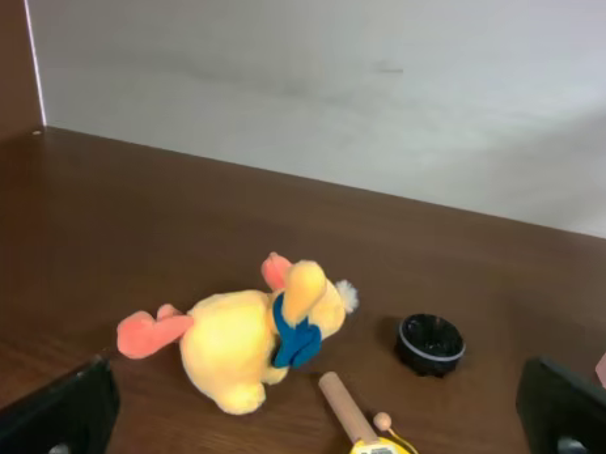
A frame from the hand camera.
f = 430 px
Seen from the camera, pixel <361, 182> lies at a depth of 62.1 cm.
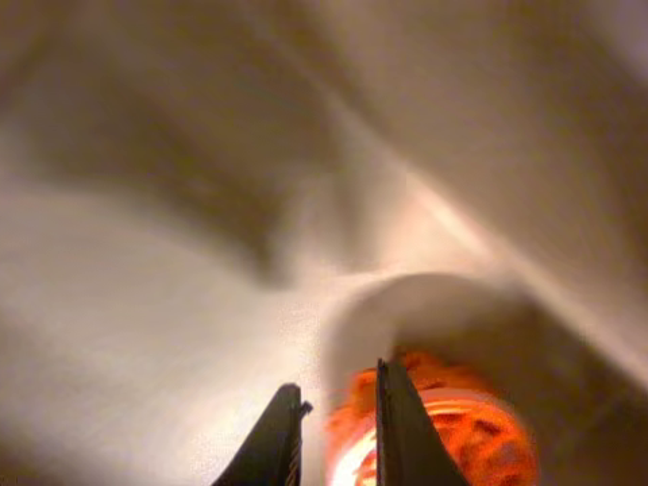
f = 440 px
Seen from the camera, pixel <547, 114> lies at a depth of 11.4 cm.
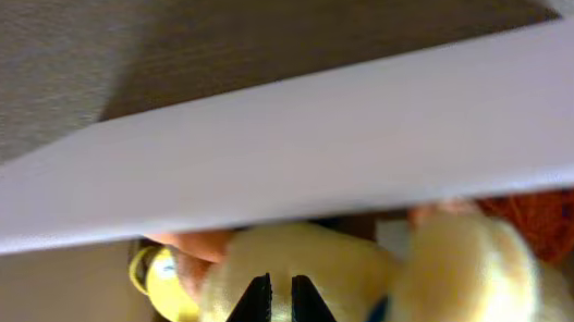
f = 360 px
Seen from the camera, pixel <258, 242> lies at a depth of 11.9 cm.
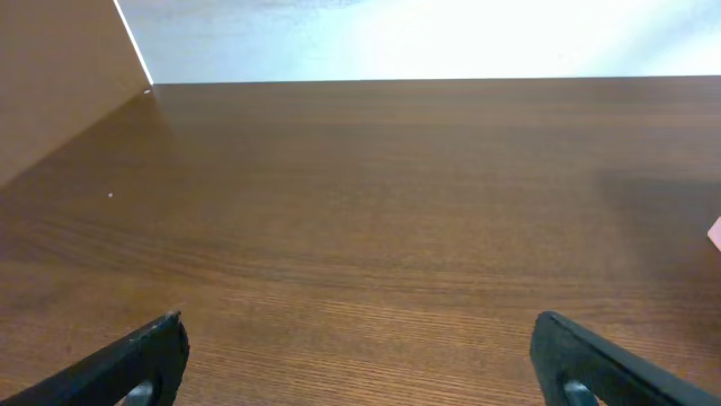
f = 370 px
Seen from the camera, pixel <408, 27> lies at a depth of 54.3 cm.
